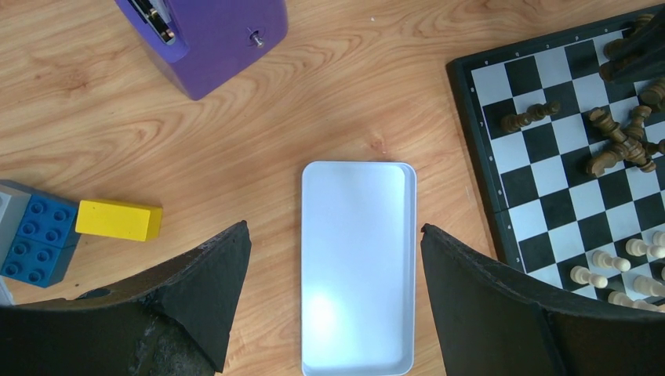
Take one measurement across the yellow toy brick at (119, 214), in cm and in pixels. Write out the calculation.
True size ≈ 2.7 cm
Edge pixels: (116, 238), (121, 202)
Size in the image = √((121 − 116)² + (238 − 202)²) = 36 px
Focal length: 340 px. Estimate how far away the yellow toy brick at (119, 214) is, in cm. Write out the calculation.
Distance = focal length × true size / size in the image = 340 × 2.7 / 36 = 25.5 cm
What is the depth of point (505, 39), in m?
0.320
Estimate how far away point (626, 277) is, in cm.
32.4
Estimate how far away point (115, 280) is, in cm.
27.8
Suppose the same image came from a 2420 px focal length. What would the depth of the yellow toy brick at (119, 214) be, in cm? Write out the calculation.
Distance = focal length × true size / size in the image = 2420 × 2.7 / 36 = 181.5 cm
